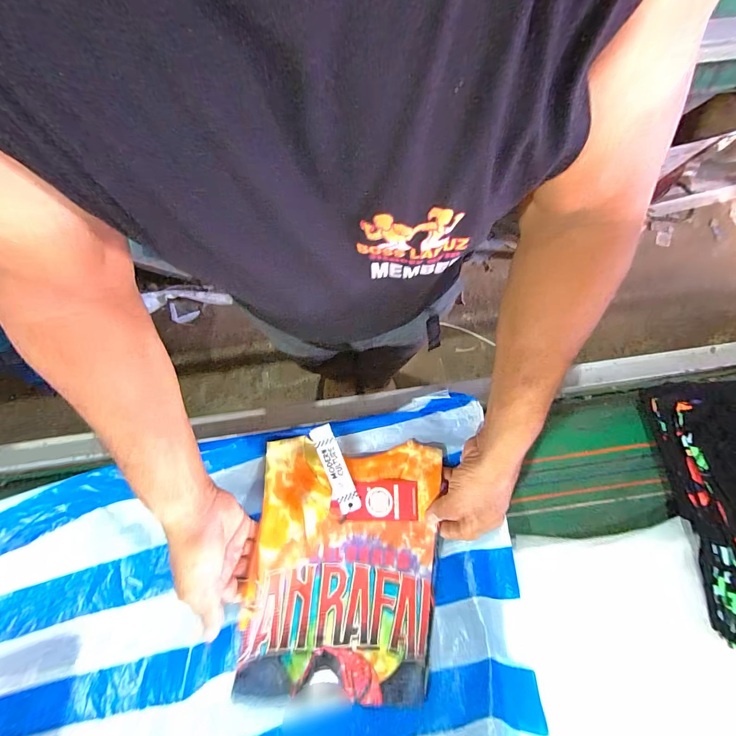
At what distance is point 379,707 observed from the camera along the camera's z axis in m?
0.399

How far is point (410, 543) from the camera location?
0.433 m

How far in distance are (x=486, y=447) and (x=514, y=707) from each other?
0.286 meters

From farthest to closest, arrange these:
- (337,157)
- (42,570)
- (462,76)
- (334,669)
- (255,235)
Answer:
(42,570) → (334,669) → (255,235) → (337,157) → (462,76)

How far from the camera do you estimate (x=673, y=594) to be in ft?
1.388

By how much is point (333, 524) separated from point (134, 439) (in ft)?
0.808

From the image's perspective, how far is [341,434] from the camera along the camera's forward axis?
449 millimetres

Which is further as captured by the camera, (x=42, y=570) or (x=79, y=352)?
(x=42, y=570)

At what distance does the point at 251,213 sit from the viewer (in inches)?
7.93

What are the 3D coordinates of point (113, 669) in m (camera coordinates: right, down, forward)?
(-0.309, 0.367, 0.417)

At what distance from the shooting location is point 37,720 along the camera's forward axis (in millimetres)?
405

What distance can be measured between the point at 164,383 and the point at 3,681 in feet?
1.425

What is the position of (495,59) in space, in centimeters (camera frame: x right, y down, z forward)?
(5.5, -13.3, 14.7)

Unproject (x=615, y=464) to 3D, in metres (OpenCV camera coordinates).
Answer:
(0.339, 0.132, 0.470)

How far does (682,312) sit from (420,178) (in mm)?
1777

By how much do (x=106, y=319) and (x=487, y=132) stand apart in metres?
0.334

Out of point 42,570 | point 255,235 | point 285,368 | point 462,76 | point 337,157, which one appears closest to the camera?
point 462,76

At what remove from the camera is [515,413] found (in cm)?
34.9

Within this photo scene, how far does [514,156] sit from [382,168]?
7.5 cm

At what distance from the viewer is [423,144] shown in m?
0.177

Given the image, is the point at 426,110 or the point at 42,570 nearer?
the point at 426,110

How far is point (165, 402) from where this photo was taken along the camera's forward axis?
0.348m

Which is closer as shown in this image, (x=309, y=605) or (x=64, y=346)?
(x=64, y=346)
